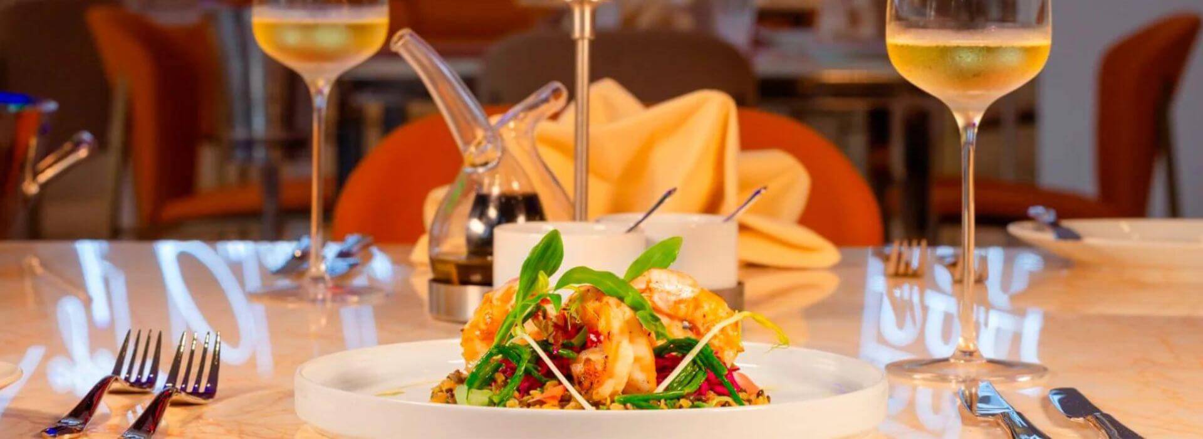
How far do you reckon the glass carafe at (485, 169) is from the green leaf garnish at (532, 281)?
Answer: 0.5m
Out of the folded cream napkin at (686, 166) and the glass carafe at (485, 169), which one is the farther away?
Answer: the folded cream napkin
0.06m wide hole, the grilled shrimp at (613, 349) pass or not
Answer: yes
